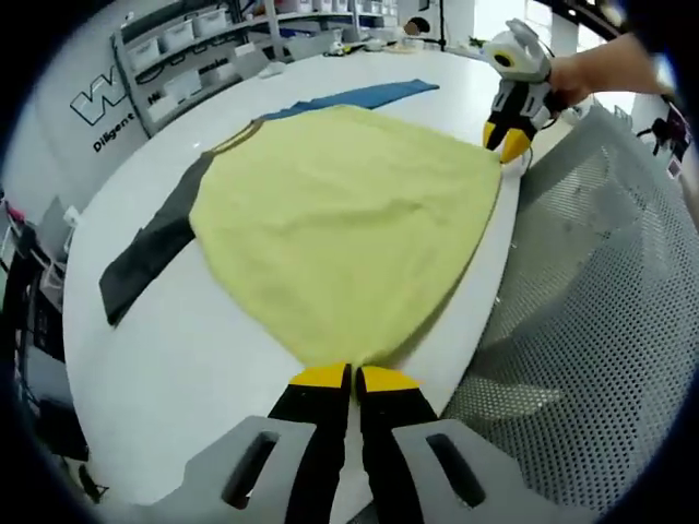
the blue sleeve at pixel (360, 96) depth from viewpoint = 15.5 in.
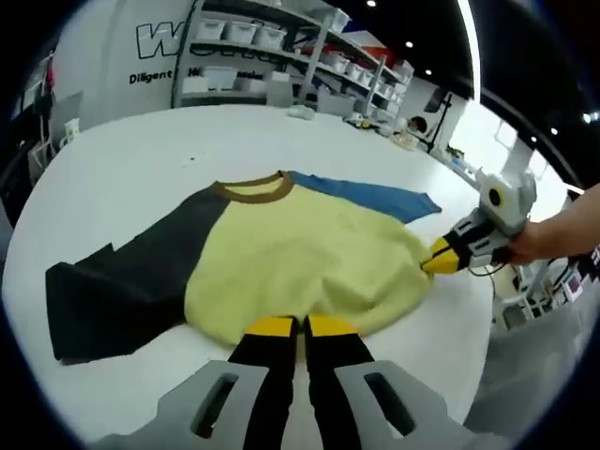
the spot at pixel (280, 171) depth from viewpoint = 14.0 in.
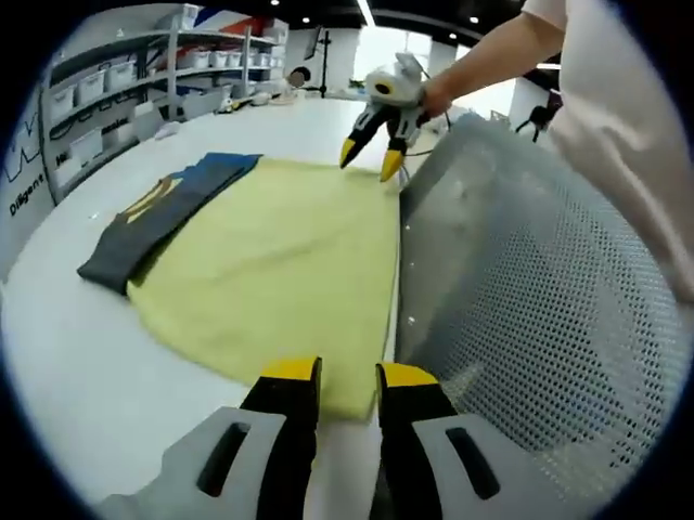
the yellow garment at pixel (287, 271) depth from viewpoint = 7.8 in.
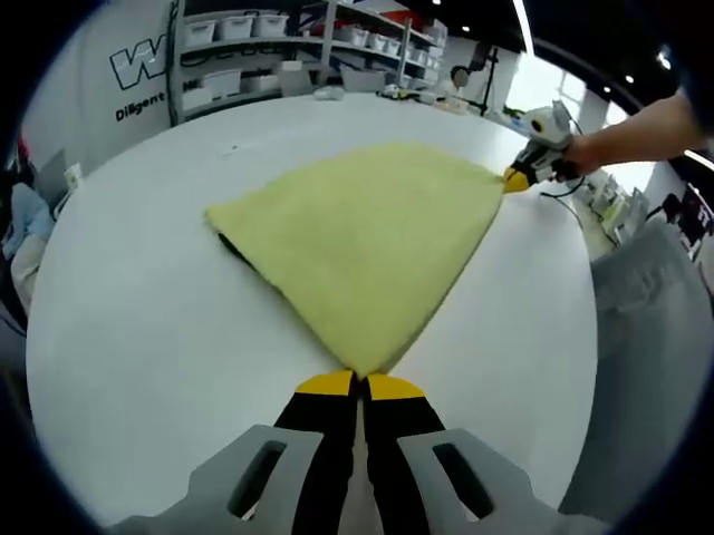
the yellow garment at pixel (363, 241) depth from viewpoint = 7.3 in.
